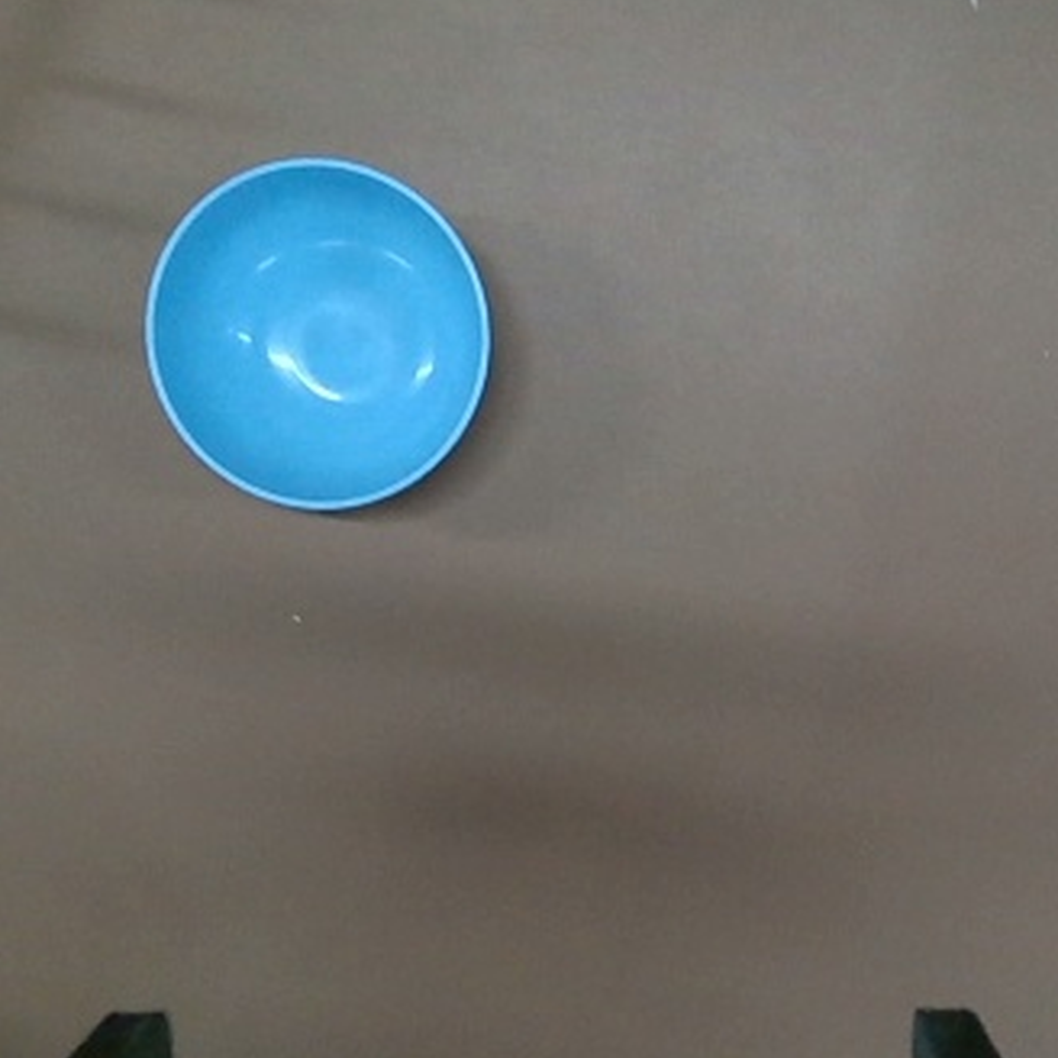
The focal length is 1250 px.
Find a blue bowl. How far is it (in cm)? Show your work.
Pixel: (317, 304)
Opposite edges: (317, 159), (317, 508)
Apparent span = 508 - 159 = 349 px
Physical span: about 13.7 cm
Depth = focal length * physical span / apparent span = 1250 * 13.7 / 349 = 49.1 cm
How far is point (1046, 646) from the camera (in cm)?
54.5
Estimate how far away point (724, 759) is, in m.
0.555
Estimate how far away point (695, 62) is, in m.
0.514
